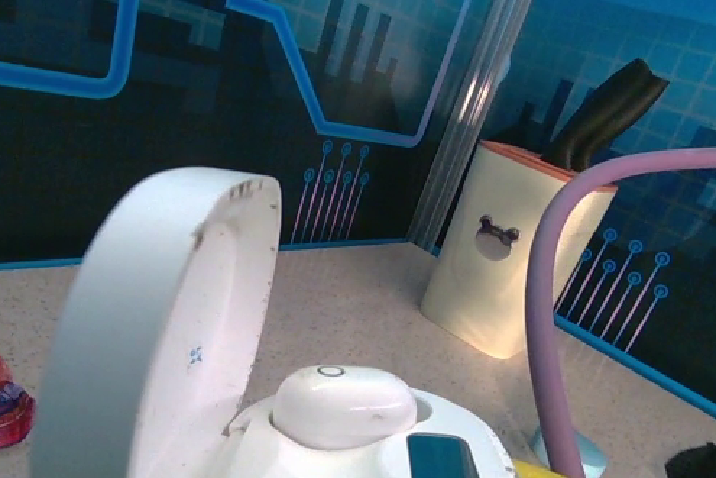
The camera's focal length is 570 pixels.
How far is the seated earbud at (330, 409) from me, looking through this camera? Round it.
~8 cm

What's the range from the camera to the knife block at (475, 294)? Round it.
~60 cm

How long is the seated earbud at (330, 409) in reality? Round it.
~2 cm

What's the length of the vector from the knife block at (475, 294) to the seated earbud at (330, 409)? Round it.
~54 cm

